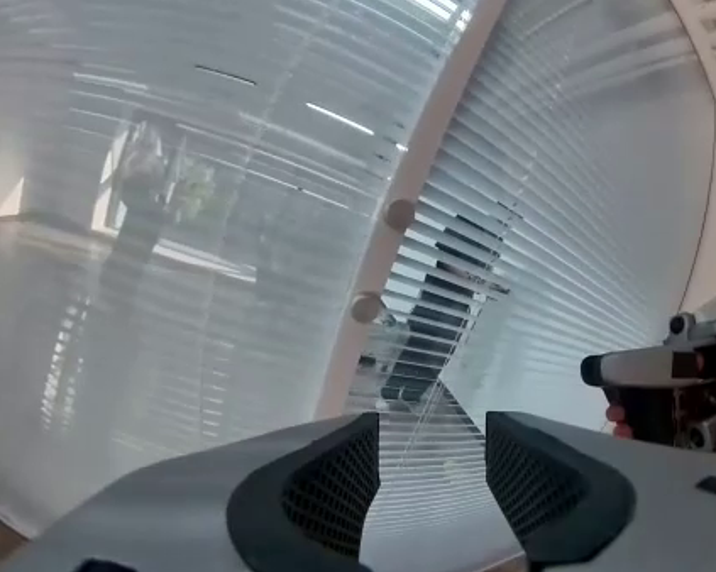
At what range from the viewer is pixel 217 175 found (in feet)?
0.813

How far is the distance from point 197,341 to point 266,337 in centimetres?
8.3

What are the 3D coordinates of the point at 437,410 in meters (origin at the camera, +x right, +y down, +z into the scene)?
(0.126, 0.213, 0.391)

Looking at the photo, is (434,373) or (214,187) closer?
(214,187)

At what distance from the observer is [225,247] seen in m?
0.266

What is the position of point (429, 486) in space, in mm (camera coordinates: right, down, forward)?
(126, 429, 445)

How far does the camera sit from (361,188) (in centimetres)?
26.5

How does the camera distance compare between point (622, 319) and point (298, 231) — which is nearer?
point (298, 231)

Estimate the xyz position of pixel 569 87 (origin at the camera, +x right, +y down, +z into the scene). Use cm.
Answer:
(33.2, -35.4, 27.4)

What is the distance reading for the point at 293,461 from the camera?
68mm

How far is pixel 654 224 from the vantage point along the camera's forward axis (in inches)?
14.32

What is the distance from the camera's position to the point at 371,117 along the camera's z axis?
0.247 meters

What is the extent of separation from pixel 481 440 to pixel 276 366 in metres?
0.426

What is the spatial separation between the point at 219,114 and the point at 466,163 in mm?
293

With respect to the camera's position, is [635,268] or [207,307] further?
[635,268]

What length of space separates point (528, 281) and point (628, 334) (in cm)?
47.8

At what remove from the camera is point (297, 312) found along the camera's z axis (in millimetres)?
291

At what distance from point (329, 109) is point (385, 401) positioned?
38.5 centimetres

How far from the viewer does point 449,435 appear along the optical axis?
41.2cm

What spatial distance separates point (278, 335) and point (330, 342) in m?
0.060

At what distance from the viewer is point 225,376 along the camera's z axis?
30.0 centimetres
